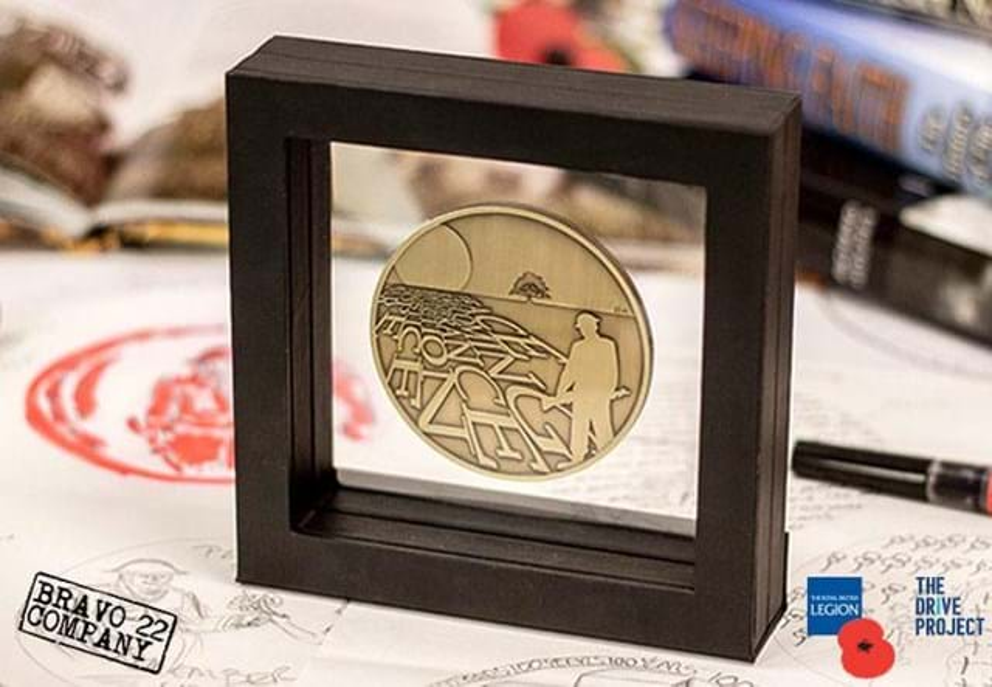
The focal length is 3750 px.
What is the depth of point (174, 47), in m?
0.912
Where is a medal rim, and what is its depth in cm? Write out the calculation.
Pixel: (595, 253)
Edge pixels: (409, 234), (639, 414)
Apparent size = sqrt((639 - 409)**2 + (414 - 234)**2) = 292 px
Real size ~ 5.2 cm
Distance from the camera = focal length * real size / apparent size = 3750 * 5.2 / 292 = 66.8 cm
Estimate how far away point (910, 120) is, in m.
0.854
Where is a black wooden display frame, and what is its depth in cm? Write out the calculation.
Pixel: (482, 540)
Edge pixels: (268, 42), (757, 652)
Apparent size = sqrt((757 - 268)**2 + (652 - 42)**2) = 782 px
Real size ~ 14.2 cm
Distance from the camera = focal length * real size / apparent size = 3750 * 14.2 / 782 = 68.1 cm
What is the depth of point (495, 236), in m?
0.675
